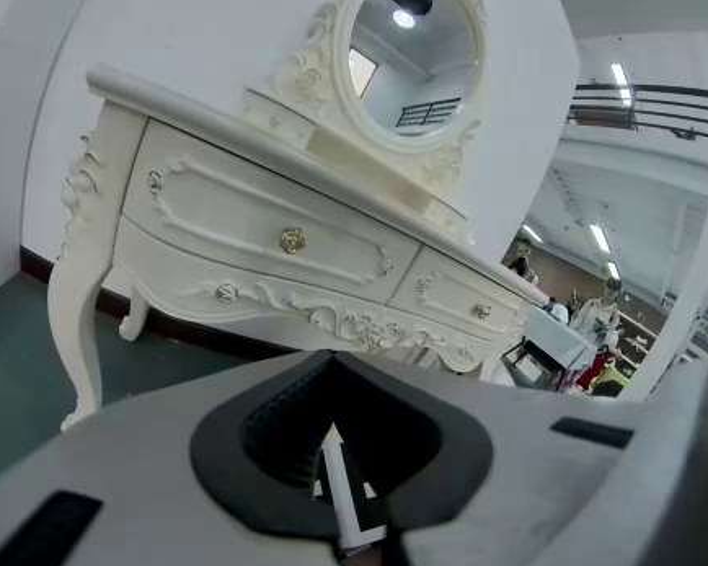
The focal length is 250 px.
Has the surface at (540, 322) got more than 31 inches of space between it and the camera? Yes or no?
yes
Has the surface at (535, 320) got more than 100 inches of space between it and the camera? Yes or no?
no
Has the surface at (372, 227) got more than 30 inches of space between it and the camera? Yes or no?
no
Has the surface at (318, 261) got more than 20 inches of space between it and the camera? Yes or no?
no
